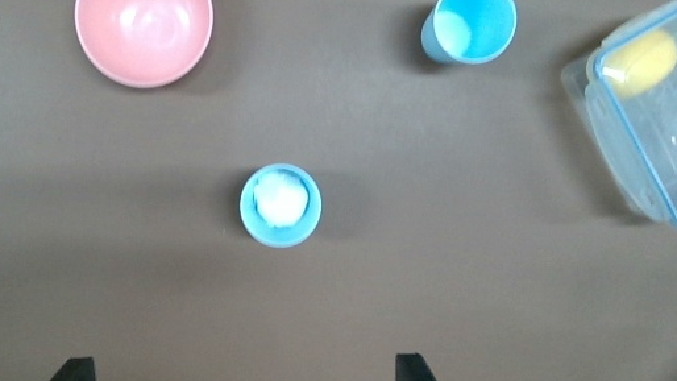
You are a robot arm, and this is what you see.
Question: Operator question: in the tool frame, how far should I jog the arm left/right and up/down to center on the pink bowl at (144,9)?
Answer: 12.7 cm left, 18.8 cm up.

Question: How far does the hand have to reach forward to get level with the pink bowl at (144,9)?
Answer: 38.5 cm.

